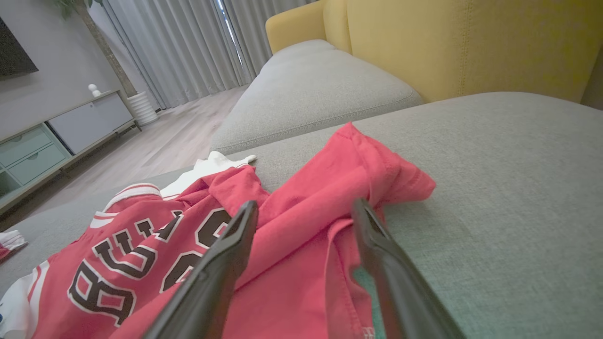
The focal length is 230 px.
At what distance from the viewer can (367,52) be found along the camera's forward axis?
3.379ft

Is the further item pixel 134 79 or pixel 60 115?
pixel 134 79

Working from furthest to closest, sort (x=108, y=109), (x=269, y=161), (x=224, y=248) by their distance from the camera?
1. (x=108, y=109)
2. (x=269, y=161)
3. (x=224, y=248)

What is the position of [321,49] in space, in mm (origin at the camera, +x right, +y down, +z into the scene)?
(126, -889, 1466)

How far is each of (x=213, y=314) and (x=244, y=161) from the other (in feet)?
0.923

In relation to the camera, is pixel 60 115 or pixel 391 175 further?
pixel 60 115

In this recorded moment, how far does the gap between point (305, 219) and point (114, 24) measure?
4.350 metres

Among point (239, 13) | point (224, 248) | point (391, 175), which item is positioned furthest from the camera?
point (239, 13)

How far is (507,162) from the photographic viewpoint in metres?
0.204

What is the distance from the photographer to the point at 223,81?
3.407 metres

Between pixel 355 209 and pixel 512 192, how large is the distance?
16.1cm

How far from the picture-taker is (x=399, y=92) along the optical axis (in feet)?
1.781

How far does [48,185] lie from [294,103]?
2.654 meters

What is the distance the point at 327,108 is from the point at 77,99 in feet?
10.152

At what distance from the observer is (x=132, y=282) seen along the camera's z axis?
17.2 centimetres

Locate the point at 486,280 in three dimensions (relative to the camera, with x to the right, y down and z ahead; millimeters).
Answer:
(109, 54, 133)

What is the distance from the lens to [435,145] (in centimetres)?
25.3

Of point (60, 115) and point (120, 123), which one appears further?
point (120, 123)

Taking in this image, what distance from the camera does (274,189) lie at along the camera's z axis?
0.253 metres

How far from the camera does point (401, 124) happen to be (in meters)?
0.323

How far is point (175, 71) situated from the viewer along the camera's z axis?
3.320m

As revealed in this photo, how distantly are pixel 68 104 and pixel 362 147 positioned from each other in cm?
324.8

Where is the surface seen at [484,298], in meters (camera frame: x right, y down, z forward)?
(0.102, 0.061, 0.127)
